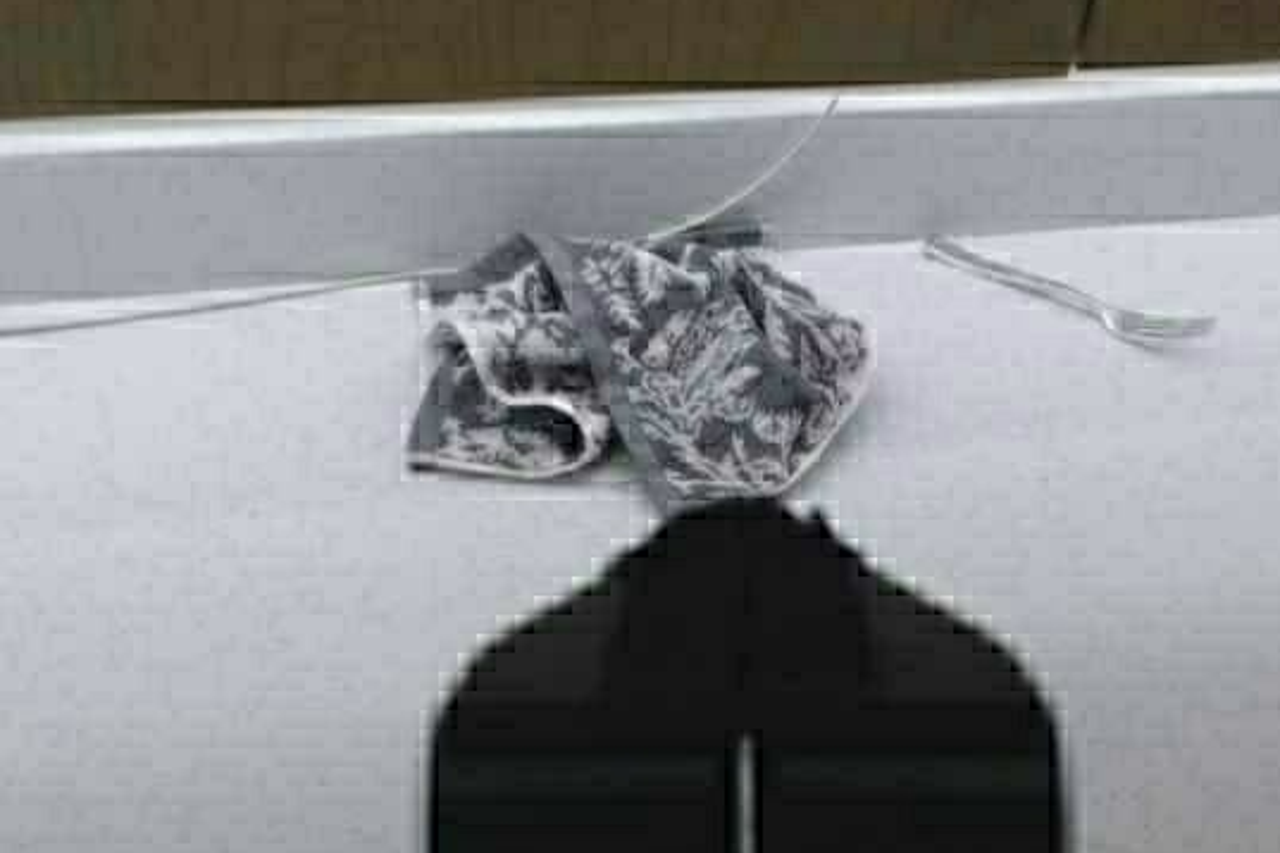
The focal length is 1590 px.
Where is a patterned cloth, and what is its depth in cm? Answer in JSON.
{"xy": [680, 349], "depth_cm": 75.8}
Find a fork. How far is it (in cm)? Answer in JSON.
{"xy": [1135, 325], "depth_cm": 85.8}
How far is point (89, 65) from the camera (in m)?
0.729
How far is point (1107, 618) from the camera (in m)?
0.709
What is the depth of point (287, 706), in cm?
63.7
